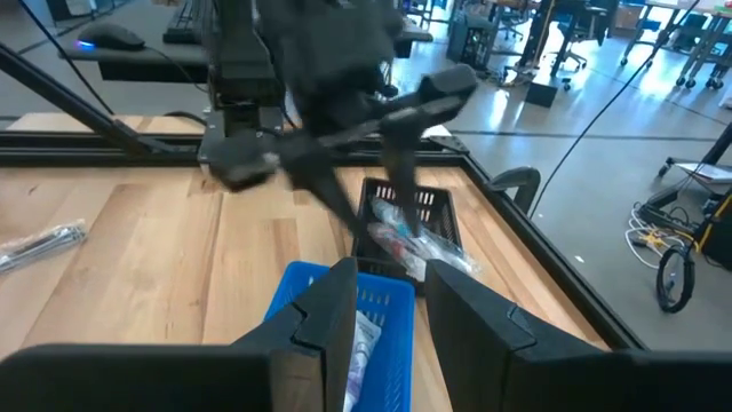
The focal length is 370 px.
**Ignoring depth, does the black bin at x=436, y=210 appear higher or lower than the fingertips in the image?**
The black bin at x=436, y=210 is higher in the image.

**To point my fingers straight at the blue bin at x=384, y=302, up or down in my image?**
Down, in the camera frame.

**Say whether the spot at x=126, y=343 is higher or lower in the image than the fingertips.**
In the image, the spot at x=126, y=343 appears lower than the fingertips.

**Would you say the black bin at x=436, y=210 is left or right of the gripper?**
Confirmed: right.

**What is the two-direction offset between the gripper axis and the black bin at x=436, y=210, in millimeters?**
Move the gripper 84 millimeters right and 117 millimeters down.

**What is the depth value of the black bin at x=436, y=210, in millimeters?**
487 millimeters, roughly.

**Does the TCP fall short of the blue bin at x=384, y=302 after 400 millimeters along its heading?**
No.

